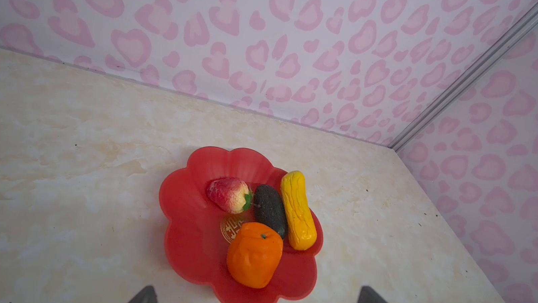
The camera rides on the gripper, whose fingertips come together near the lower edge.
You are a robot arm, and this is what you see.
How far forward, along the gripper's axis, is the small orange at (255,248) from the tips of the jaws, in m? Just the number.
0.147
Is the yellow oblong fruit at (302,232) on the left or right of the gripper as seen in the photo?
right
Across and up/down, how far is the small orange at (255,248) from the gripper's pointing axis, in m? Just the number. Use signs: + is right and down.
0.002, 0.117
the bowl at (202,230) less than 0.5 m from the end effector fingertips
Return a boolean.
True
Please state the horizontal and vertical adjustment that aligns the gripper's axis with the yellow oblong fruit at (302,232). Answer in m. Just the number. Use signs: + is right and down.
0.074, 0.143
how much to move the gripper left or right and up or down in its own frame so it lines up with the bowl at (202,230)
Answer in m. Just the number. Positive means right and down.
-0.077, 0.139
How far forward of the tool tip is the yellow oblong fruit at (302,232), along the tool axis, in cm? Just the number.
20.2
